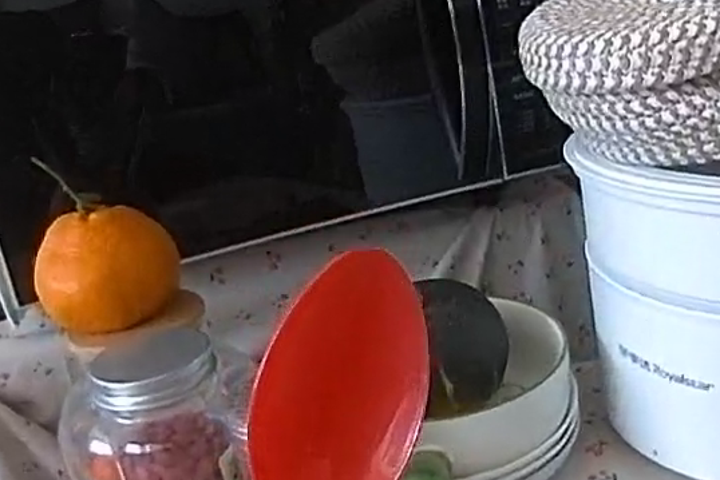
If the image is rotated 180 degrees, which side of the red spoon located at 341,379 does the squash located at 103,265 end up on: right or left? right
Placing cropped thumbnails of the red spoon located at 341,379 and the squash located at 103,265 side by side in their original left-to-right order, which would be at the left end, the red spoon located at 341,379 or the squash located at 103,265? the squash
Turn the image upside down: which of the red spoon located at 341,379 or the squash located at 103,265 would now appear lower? the squash
